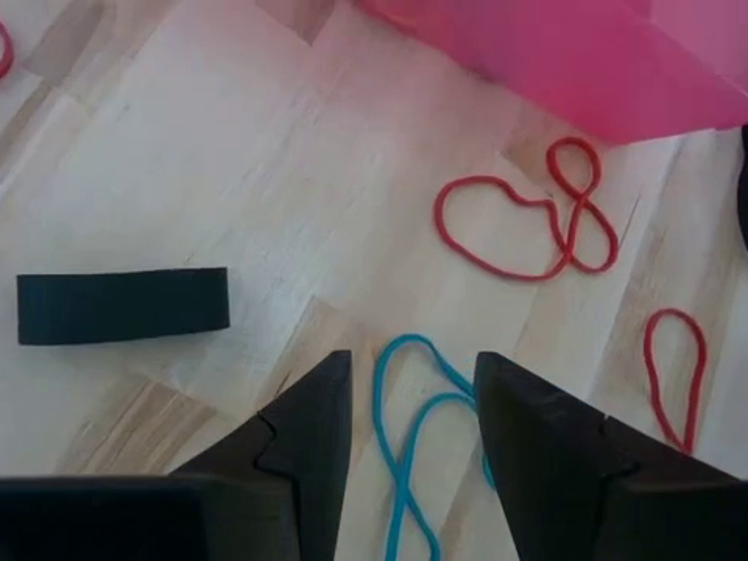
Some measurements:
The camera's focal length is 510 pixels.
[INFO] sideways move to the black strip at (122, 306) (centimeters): 7.8 to the left
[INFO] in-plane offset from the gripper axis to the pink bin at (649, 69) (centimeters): 8.8 to the right, 6.7 up
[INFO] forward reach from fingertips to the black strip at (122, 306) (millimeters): 31
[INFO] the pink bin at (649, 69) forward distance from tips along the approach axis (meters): 0.097
